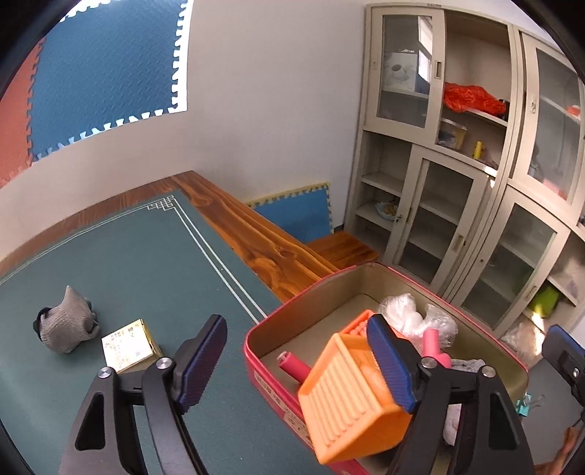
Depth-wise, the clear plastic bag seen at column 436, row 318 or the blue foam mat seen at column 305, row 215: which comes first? The clear plastic bag.
